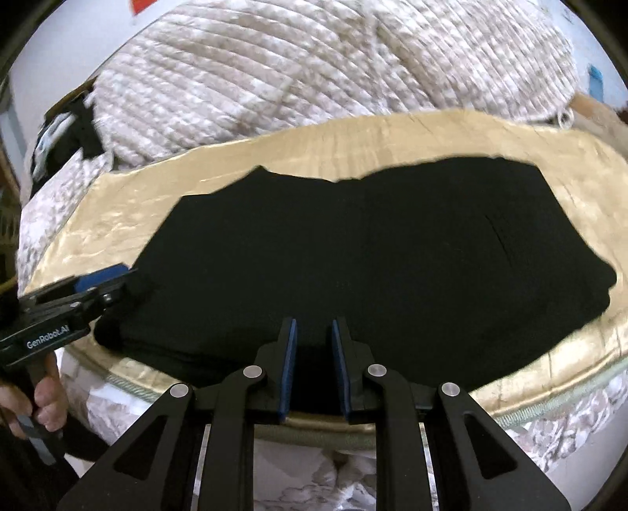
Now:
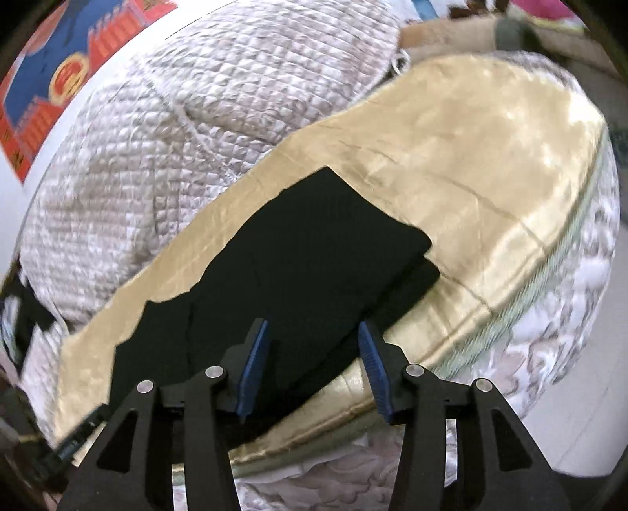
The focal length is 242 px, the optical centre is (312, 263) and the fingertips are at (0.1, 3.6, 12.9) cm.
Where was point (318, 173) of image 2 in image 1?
[528, 166]
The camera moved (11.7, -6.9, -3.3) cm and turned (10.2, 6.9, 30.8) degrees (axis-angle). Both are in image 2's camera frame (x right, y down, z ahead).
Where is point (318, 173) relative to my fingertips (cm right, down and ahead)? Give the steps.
In image 1: (528, 166)
Lens distortion: too large to triangulate
Depth ≈ 22.6 cm
Right of the camera ≈ 0.6 cm
Down from the camera ≈ -8.8 cm
Offset = (right, down, depth) - fingertips = (0.6, -8.8, 22.6) - (0.1, 3.6, 12.9) = (0.5, -12.4, 9.7) cm
Between the fingers? no
